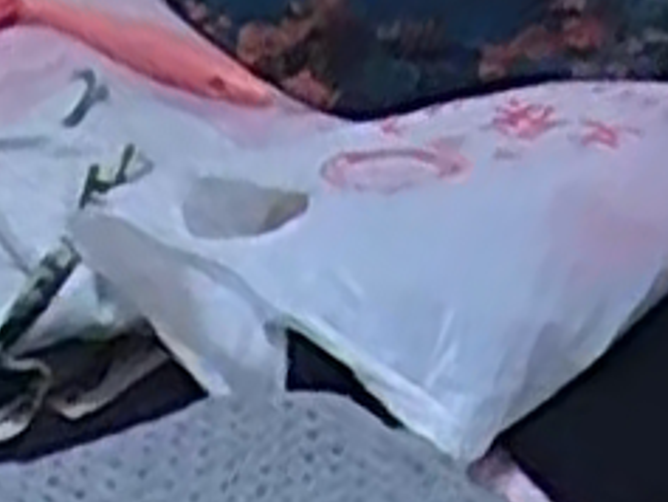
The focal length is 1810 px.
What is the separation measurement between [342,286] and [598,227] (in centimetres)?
15.9

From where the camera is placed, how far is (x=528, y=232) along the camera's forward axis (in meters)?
0.85

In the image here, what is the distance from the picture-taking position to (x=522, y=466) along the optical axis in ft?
2.75

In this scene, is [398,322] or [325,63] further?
[325,63]

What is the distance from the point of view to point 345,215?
0.82 metres

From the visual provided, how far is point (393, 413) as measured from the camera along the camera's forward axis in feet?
2.46

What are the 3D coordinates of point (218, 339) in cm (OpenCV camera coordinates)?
(-5.2, 4.0, 82.5)

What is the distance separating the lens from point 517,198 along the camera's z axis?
0.86 meters

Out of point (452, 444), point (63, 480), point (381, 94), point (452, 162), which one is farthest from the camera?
point (381, 94)

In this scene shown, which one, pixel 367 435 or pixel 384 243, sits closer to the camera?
pixel 367 435

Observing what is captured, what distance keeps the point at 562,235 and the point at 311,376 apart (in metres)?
0.17

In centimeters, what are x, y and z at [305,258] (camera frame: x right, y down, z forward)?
(-1.2, 0.3, 78.2)

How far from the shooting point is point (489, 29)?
1.27 meters

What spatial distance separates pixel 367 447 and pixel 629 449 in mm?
159

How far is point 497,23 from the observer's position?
1.27m

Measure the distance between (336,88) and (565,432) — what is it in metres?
0.41

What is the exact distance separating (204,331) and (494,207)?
14.8 cm

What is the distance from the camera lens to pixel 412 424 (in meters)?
0.75

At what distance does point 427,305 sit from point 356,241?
45 millimetres

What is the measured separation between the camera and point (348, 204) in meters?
0.83

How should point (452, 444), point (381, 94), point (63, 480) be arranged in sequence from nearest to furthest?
point (63, 480), point (452, 444), point (381, 94)

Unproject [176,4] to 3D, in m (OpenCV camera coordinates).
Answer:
(-0.110, -0.173, 1.275)

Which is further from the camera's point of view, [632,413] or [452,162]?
[452,162]
